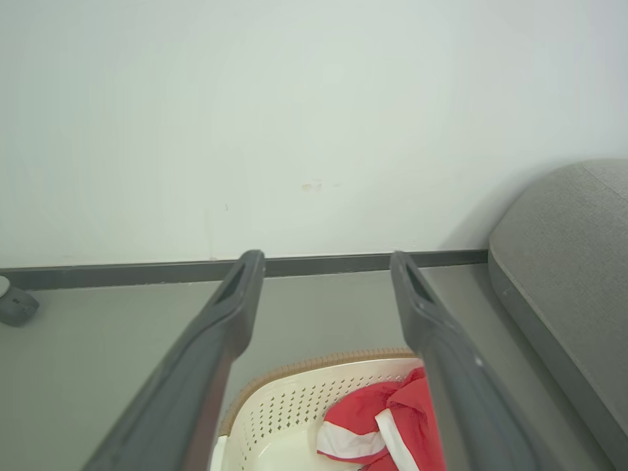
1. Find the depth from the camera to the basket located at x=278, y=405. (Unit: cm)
37.8 centimeters.
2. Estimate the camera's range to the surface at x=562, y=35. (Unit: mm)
405 millimeters.
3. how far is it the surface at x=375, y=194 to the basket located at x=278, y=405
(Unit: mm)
351 millimeters.
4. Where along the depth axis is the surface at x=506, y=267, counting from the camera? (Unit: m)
0.568 meters.
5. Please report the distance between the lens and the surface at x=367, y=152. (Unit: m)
0.476 meters.
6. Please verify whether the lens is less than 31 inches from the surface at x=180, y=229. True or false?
True.
